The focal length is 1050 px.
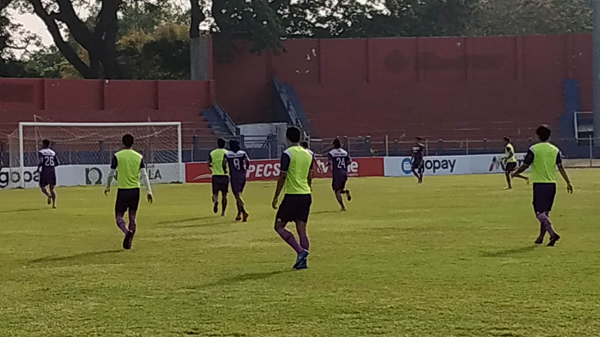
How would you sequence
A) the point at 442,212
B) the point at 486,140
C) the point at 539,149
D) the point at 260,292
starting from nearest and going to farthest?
1. the point at 260,292
2. the point at 539,149
3. the point at 442,212
4. the point at 486,140

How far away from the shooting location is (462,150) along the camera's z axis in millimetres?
54941

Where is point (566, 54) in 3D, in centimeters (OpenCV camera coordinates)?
(1619, -696, 6434)

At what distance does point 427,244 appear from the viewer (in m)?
16.0

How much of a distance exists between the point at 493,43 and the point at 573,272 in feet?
175

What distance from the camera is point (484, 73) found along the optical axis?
210 ft

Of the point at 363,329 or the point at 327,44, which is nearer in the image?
the point at 363,329

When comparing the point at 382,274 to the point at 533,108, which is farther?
the point at 533,108

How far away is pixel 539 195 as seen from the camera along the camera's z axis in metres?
16.1

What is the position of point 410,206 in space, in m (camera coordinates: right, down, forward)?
(2.71, 0.93, 25.80)

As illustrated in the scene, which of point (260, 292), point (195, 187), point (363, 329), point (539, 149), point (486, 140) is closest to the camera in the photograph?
point (363, 329)

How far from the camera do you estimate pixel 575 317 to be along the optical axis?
941 centimetres

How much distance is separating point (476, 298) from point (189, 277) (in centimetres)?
363

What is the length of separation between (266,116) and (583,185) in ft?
101

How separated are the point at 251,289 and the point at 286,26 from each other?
2231 inches

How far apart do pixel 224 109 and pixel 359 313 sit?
5388 centimetres

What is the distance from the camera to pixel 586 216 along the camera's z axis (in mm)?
21595

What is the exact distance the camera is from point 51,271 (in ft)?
44.1

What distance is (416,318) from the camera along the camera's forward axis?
949cm

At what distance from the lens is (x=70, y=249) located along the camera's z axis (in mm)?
16413

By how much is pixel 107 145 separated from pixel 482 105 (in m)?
25.0

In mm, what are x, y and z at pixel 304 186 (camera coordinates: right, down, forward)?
(57, 228, 13575)

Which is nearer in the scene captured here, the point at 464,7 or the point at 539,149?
the point at 539,149
